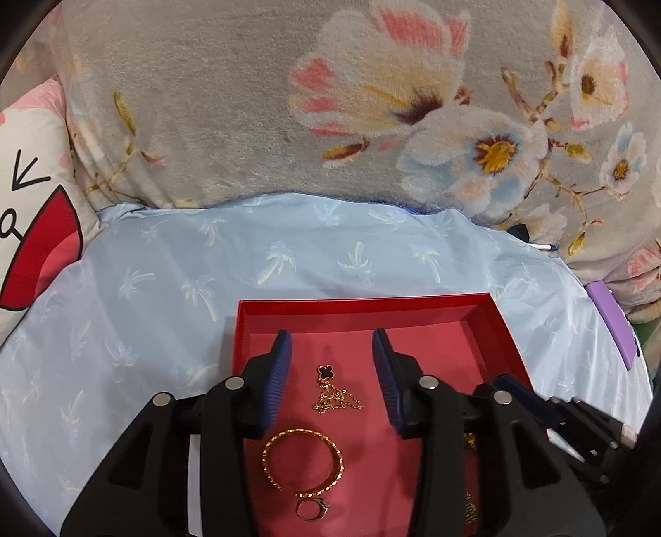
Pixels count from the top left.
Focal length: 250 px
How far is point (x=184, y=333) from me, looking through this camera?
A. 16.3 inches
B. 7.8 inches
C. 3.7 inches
B. 7.8 inches
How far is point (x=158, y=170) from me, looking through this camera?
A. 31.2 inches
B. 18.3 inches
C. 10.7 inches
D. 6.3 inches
C. 10.7 inches
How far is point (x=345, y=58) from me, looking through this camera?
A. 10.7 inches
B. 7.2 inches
B. 7.2 inches
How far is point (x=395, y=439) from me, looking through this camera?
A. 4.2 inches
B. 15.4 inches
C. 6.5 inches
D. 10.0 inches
C. 6.5 inches
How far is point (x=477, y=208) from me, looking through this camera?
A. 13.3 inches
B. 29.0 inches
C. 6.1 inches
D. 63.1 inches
A. 13.3 inches
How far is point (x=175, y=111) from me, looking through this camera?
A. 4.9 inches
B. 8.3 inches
B. 8.3 inches
